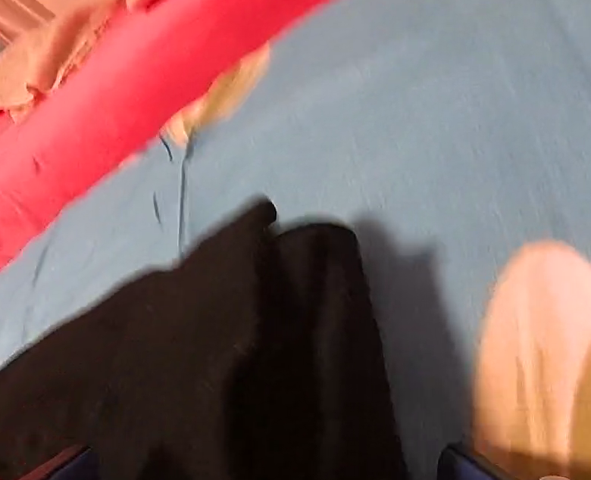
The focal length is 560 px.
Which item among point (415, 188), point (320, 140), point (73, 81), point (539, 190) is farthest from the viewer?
point (73, 81)

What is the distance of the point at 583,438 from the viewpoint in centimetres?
12.3

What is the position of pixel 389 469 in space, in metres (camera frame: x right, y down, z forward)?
(0.024, 0.057, 0.133)

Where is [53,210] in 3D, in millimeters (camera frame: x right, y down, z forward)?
(-446, -65, 987)

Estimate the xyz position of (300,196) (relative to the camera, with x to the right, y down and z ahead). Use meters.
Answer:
(0.002, -0.020, 0.259)

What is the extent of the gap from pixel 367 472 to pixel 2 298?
0.49 metres

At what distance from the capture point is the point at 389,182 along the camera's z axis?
22.5 centimetres

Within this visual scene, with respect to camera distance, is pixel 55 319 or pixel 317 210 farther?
pixel 55 319

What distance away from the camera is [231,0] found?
0.75 metres

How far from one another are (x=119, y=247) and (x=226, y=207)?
0.12m

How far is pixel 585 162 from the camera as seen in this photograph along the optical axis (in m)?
0.17

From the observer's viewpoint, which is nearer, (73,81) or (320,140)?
(320,140)

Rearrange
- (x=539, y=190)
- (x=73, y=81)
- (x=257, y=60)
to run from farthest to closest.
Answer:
1. (x=73, y=81)
2. (x=257, y=60)
3. (x=539, y=190)

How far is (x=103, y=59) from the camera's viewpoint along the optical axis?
90.9 cm

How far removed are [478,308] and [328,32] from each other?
0.22m

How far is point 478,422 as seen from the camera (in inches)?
5.72

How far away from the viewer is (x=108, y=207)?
1.423 feet

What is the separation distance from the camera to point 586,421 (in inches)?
4.92

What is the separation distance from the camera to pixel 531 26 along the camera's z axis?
21.6 cm

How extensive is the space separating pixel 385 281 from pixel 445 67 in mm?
108

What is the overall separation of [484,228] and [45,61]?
44.26 inches

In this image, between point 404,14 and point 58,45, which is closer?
point 404,14

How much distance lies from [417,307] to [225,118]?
21.7cm
